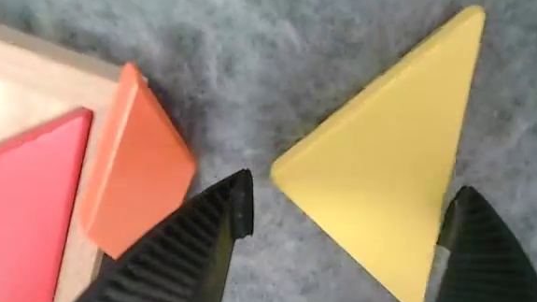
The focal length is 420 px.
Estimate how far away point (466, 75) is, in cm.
10.1
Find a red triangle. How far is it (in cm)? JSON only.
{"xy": [28, 174], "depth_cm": 11.6}
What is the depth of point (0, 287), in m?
0.134
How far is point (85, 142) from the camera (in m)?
0.112
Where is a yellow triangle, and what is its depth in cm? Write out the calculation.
Location: (398, 122)
Endpoints: (314, 131), (453, 161)
Size in the image = √((453 - 314)² + (161 - 131)²) = 142 px
Real size ≈ 3.7 cm
Distance = focal length · real size / size in the image = 420 · 3.7 / 142 = 10.9 cm
